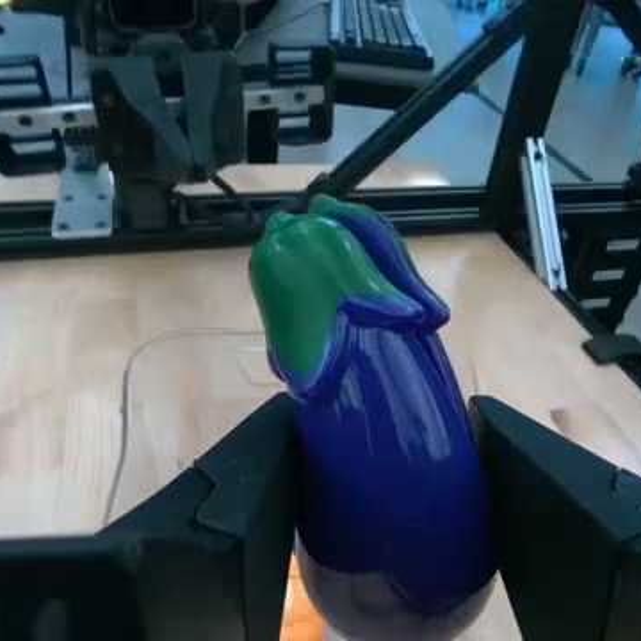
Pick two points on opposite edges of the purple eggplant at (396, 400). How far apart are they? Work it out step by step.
True span ≈ 2.6 cm
Edges: (298, 420), (459, 388)
Apparent span = √((459 − 298)² + (420 − 388)²) = 164 px
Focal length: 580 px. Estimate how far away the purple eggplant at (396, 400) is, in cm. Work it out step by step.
Distance = focal length × true span / apparent span = 580 × 2.6 / 164 = 9.2 cm
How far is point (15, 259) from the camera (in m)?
0.49
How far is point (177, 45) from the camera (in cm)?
29.7
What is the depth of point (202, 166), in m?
0.25
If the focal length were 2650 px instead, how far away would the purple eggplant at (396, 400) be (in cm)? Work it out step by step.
Distance = focal length × true span / apparent span = 2650 × 2.6 / 164 = 42.0 cm
